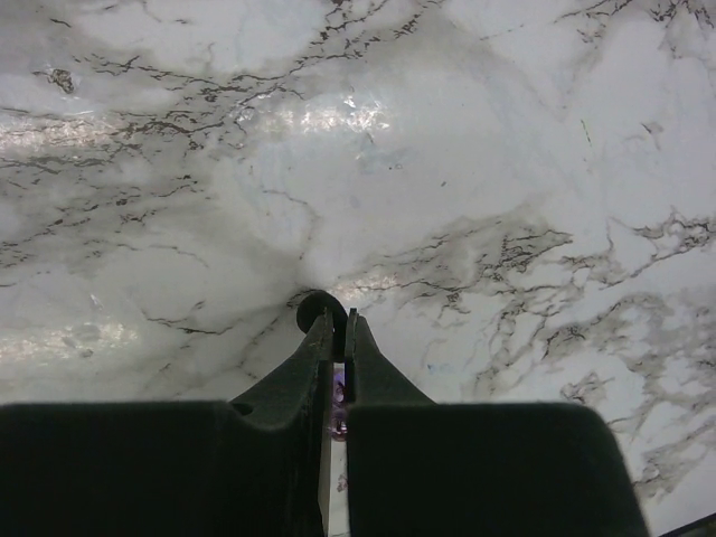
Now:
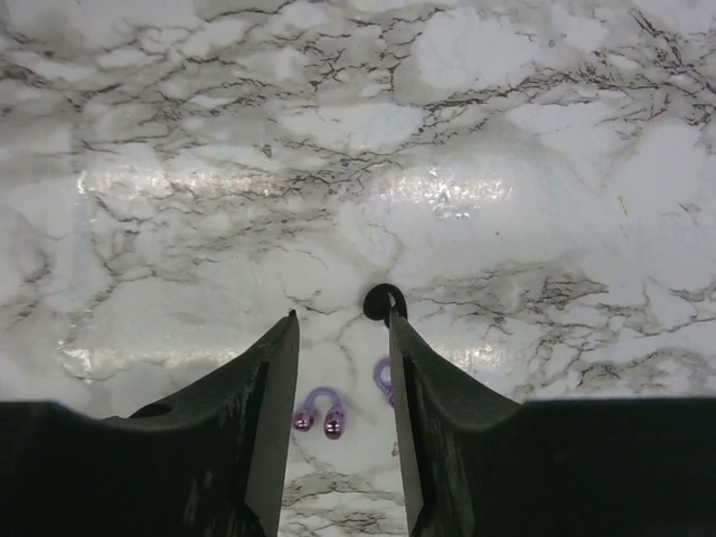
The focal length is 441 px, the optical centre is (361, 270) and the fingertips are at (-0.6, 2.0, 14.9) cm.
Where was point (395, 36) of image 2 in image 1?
out of view
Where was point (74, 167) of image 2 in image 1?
out of view
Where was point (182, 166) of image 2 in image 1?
out of view
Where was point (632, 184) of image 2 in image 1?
[595, 101]
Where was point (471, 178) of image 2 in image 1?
[403, 108]
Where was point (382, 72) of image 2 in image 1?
out of view
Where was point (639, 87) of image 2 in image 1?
out of view
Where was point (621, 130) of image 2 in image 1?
[583, 29]
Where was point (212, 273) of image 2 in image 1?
[6, 305]
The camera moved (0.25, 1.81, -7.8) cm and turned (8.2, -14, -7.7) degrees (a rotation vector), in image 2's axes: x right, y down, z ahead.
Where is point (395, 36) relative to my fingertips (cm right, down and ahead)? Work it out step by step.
In image 1: out of view, so can't triangulate
Depth ≈ 23.0 cm
Right of the camera ≈ 1.8 cm
Down from the camera ≈ -12.4 cm
Offset = (right, down, depth) - fingertips = (1.8, -12.4, 23.0) - (-0.6, 2.0, 14.9) = (2.4, -14.4, 8.1) cm
Would closing now pinch that exact spot? no
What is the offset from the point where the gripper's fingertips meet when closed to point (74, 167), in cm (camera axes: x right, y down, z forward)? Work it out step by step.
In image 1: out of view, so can't triangulate
Depth ≈ 22.6 cm
Right of the camera ≈ -14.9 cm
Down from the camera ≈ -5.4 cm
Offset = (right, down, depth) - fingertips = (-14.9, -5.4, 22.6) - (-0.6, 2.0, 14.9) = (-14.3, -7.4, 7.7) cm
Would closing now pinch that exact spot? no
